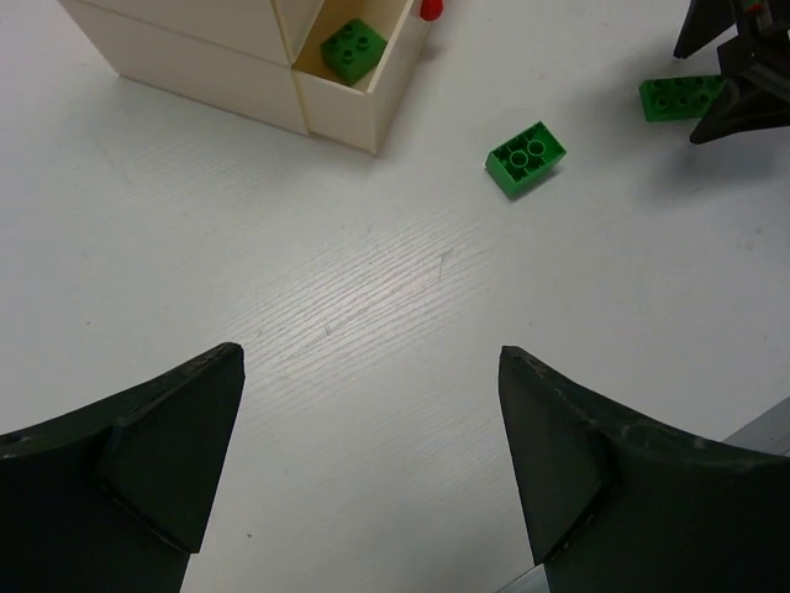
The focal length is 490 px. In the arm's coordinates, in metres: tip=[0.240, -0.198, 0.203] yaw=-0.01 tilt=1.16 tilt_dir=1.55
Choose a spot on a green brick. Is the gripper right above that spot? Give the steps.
Green brick: pixel (352, 52)
Going straight down, the gripper lands at: (372, 400)
Offset right in the image ~ -0.018 m
Offset up in the image ~ 0.254 m
Image right, in the arm's axes = (cos(yaw), sin(yaw)) = (cos(-0.01), sin(-0.01)) = (1.000, -0.010)
Image up, in the arm's axes = (-sin(yaw), cos(yaw)) = (0.010, 1.000)
Move = offset right * image right + offset up * image up = -0.018 * (1.000, -0.010) + 0.254 * (0.010, 1.000) = (-0.015, 0.254) m
New position = tip + move = (0.240, -0.198) + (-0.015, 0.254) = (0.225, 0.056) m
Length of the move = sqrt((-0.015)**2 + 0.254**2) = 0.254 m
Lined up (within 0.02 m)? 0.254 >= 0.02, so no
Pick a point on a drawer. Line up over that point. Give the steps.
Drawer: pixel (354, 114)
Going straight down, the gripper lands at: (372, 400)
Offset right in the image ~ -0.014 m
Offset up in the image ~ 0.186 m
Image right, in the arm's axes = (cos(yaw), sin(yaw)) = (cos(-0.01), sin(-0.01)) = (1.000, -0.010)
Image up, in the arm's axes = (-sin(yaw), cos(yaw)) = (0.010, 1.000)
Move = offset right * image right + offset up * image up = -0.014 * (1.000, -0.010) + 0.186 * (0.010, 1.000) = (-0.012, 0.186) m
New position = tip + move = (0.240, -0.198) + (-0.012, 0.186) = (0.228, -0.012) m
Length of the move = sqrt((-0.012)**2 + 0.186**2) = 0.186 m
Lined up already (within 0.02 m)? 0.186 >= 0.02, so no
